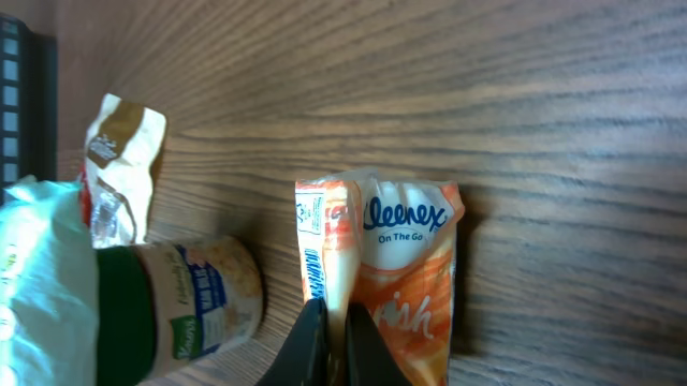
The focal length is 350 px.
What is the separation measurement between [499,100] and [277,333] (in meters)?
0.159

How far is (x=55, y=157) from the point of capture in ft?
1.777

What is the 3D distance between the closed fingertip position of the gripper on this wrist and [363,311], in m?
0.014

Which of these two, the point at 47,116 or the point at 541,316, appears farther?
the point at 47,116

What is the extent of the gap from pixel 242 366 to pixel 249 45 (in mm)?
196

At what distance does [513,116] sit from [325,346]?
91 millimetres

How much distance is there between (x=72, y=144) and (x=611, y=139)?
23.28 inches

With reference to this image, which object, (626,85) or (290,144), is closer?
(626,85)

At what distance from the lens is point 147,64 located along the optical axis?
1.013 feet

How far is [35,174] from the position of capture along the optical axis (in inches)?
20.67

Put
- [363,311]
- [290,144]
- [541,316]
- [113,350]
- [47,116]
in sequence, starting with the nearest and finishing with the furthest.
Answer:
[363,311]
[541,316]
[113,350]
[290,144]
[47,116]

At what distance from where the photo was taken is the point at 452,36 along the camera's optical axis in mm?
126

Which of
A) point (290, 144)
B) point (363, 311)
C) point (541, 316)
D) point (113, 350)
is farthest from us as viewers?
point (290, 144)

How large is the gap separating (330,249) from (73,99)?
55.2cm

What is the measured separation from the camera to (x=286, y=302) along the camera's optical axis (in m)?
0.187

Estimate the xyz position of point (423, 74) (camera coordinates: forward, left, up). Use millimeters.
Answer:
(134, -32, 45)

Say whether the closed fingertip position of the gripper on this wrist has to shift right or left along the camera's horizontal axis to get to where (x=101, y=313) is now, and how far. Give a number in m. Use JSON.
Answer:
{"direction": "left", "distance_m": 0.093}

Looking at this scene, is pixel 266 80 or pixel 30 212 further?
pixel 266 80

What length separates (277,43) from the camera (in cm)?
19.1

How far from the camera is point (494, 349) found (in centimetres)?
11.7

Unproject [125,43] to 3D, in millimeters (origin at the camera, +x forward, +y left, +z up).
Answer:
(345, 215, 148)

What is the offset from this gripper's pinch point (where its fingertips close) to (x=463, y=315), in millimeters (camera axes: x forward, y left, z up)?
(30, -44, -10)

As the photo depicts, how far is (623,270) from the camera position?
0.095 metres

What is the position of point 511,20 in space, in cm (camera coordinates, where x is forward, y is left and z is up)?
(11.3, -5.6, 5.6)

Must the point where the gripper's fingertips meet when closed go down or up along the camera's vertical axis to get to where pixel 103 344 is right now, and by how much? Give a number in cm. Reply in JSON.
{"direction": "down", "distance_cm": 2.4}

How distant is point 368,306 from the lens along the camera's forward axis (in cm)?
9.7

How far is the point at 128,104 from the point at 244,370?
27.0 cm
